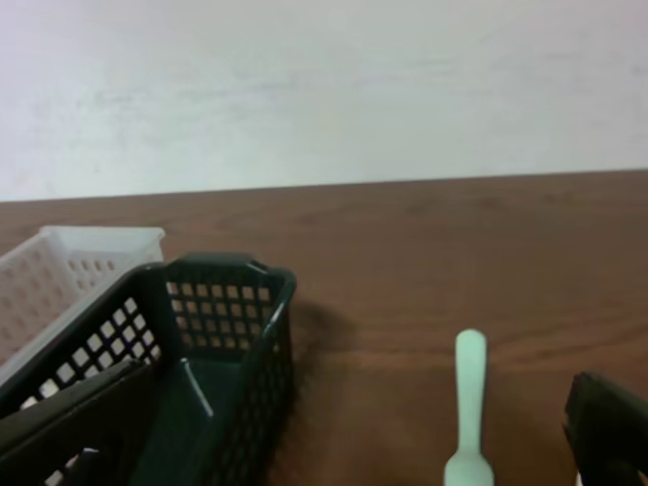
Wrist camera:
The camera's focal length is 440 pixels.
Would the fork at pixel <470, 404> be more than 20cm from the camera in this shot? yes
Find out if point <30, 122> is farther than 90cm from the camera no
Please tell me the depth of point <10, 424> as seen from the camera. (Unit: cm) about 7.0cm
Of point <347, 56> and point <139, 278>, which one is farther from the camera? point <347, 56>
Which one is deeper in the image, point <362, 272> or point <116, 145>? point <116, 145>
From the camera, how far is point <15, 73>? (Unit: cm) about 59.9cm
